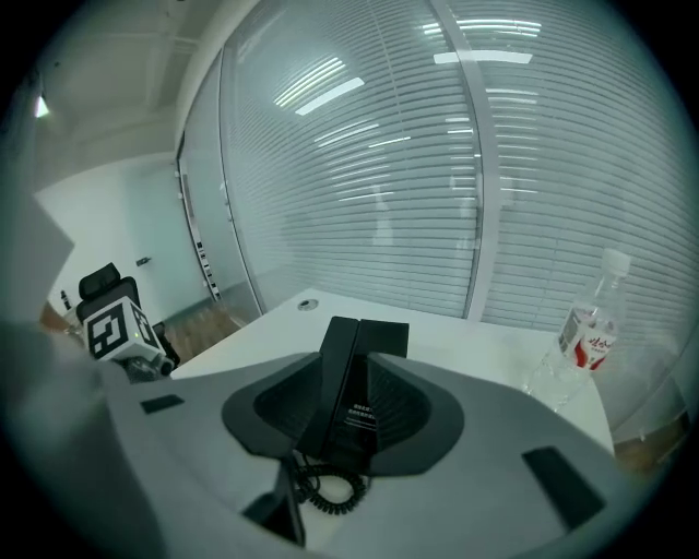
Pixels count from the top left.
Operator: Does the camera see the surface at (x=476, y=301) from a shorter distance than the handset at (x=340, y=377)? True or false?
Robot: false
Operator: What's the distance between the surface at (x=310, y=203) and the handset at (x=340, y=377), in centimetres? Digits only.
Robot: 48
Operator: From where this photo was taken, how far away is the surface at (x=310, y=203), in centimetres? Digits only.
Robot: 49
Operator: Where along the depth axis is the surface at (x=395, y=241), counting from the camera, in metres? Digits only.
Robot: 0.40
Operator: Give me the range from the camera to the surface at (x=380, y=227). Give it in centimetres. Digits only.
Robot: 41
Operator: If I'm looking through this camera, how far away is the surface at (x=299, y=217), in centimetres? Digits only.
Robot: 53
